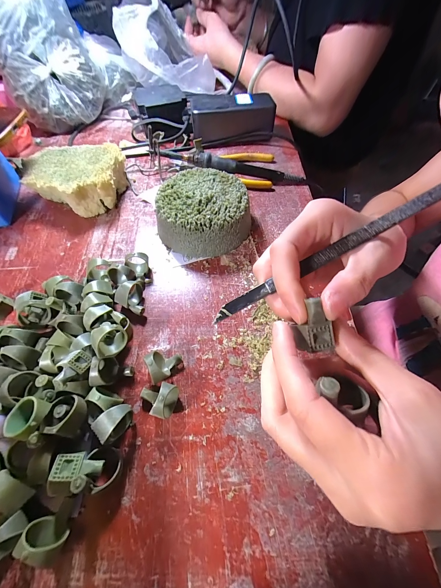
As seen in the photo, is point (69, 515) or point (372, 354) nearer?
point (372, 354)

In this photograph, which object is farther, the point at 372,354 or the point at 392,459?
the point at 372,354

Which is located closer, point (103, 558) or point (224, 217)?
point (103, 558)

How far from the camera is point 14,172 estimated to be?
32.2 centimetres

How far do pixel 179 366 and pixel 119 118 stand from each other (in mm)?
487

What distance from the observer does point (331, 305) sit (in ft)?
0.387

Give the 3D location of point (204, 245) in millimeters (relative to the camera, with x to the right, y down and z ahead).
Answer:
(-17, -52, 248)

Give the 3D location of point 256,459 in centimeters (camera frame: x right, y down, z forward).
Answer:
(2.5, 11.7, 16.4)

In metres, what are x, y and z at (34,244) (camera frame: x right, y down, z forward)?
(-0.221, -0.059, 0.277)

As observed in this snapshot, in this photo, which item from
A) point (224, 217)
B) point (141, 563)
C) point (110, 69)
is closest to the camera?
point (141, 563)

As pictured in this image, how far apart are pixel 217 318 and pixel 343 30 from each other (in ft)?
1.536

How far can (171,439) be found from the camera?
0.171m

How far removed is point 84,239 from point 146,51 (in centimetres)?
32.5

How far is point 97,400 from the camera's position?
0.531 feet

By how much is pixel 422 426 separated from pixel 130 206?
342 millimetres

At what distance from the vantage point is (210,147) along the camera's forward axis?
379mm

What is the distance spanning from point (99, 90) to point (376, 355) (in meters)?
0.556

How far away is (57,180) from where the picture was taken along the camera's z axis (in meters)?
0.267

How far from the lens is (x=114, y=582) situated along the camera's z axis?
134 millimetres

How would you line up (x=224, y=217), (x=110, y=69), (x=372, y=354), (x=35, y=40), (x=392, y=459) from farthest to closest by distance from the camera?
(x=110, y=69) → (x=35, y=40) → (x=224, y=217) → (x=372, y=354) → (x=392, y=459)

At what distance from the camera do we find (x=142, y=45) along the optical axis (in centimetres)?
34.5

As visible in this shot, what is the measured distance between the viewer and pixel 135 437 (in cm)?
17.2

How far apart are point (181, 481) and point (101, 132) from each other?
51.9cm
